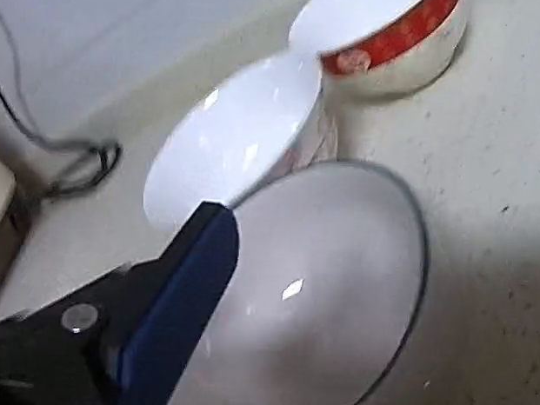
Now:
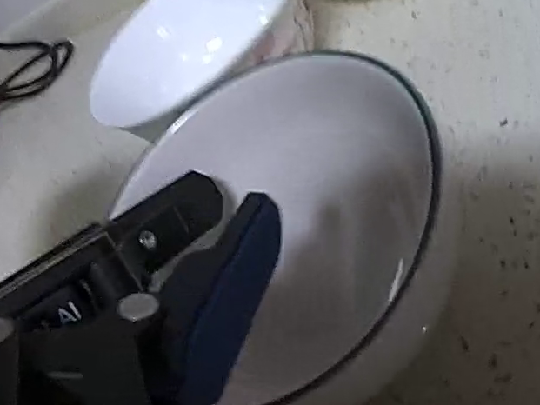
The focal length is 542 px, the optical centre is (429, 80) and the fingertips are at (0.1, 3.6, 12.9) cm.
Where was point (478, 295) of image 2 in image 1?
[482, 357]
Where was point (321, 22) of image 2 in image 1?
[346, 126]
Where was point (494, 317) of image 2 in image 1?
[495, 376]
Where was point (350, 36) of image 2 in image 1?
[372, 137]
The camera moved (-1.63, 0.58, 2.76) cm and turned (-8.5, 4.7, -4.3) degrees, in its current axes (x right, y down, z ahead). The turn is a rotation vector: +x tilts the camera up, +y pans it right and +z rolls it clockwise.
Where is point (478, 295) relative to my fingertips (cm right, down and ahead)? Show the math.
Match in image 1: (482, 357)
Lens distortion: noticeable, but triangulation still works here
Corrected for the turn = (482, 357) rotated by (8.5, -4.7, 4.3) degrees = (419, 263)
Disparity in x = 419 - 478 = -59 px
Pixels from centre = 419 - 429 = -10 px
Depth = (focal length * move right - pixels from centre * move ahead) / disparity = (542 * (-1.63) - (-10) * 2.76) / (-59) = (-883.46 - (-27.6)) / (-59) = -855.86 / (-59) = 14.5 cm
Right of the camera: about 1.4 cm
Down from the camera: about 6.1 cm
Offset = (right, down, depth) - fingertips = (1.4, 6.1, 14.5) - (0.1, 3.6, 12.9) = (1.3, 2.5, 1.6) cm
If I closed now, would that point be between the fingertips? no
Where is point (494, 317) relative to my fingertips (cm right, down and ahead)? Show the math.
Match in image 1: (495, 376)
Lens distortion: noticeable, but triangulation still works here
Corrected for the turn = (495, 376) rotated by (8.5, -4.7, 4.3) degrees = (429, 280)
Disparity in x = 429 - 494 = -65 px
Pixels from centre = 429 - 429 = 0 px
Depth = (focal length * move right - pixels from centre * move ahead) / disparity = (542 * (-1.63) - 0 * 2.76) / (-65) = (-883.46 - 0) / (-65) = -883.46 / (-65) = 13.6 cm
Right of the camera: about 1.8 cm
Down from the camera: about 6.4 cm
Offset = (right, down, depth) - fingertips = (1.8, 6.4, 13.6) - (0.1, 3.6, 12.9) = (1.7, 2.8, 0.7) cm
If I closed now, would that point be between the fingertips? no
